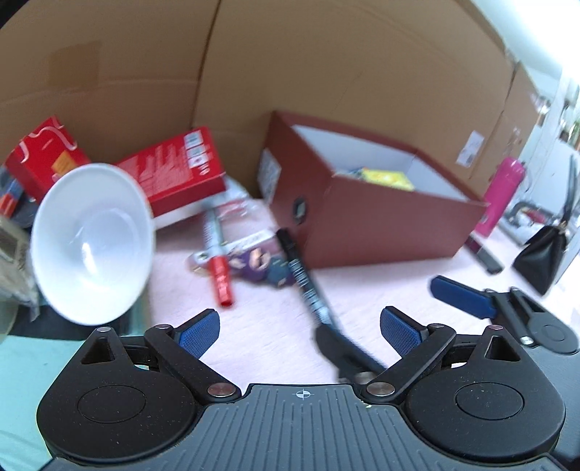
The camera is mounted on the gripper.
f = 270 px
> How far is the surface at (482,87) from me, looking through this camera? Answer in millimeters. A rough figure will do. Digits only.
422
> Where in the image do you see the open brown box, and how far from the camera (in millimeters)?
(384,221), 261 mm
